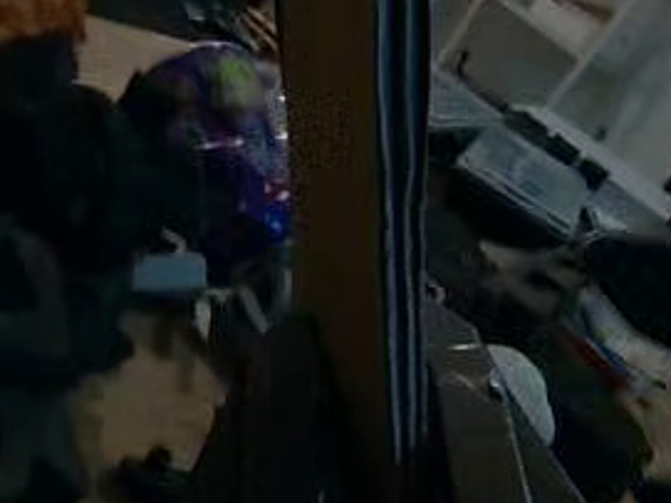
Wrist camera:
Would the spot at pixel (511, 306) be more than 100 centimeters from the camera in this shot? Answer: no
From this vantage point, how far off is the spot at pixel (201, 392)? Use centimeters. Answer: 36.1 centimeters
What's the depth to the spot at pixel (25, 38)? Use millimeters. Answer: 334 millimeters
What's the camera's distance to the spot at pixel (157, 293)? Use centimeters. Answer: 37.6 centimeters
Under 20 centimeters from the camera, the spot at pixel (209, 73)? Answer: no
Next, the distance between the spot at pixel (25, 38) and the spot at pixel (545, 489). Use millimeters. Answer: 299 millimeters
